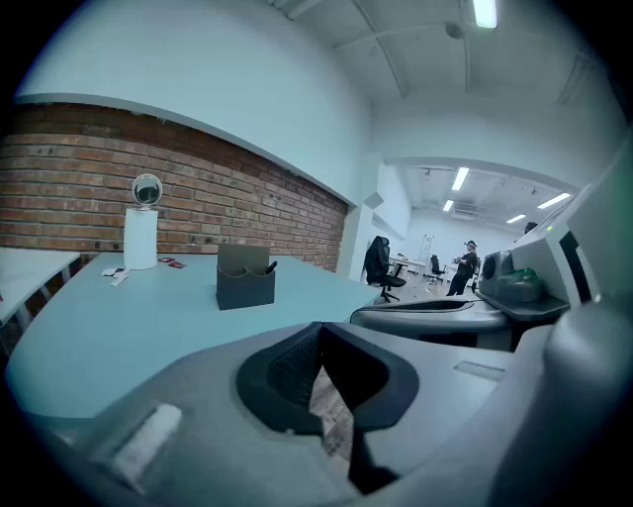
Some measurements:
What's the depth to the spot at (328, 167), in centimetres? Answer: 119.4 centimetres
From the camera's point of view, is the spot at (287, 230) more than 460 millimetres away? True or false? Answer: true
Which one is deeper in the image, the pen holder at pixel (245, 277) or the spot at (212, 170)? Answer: the spot at (212, 170)
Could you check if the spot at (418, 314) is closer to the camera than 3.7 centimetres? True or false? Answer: false
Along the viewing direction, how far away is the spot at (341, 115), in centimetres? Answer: 115.7 centimetres
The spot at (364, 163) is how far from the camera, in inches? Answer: 65.7 inches
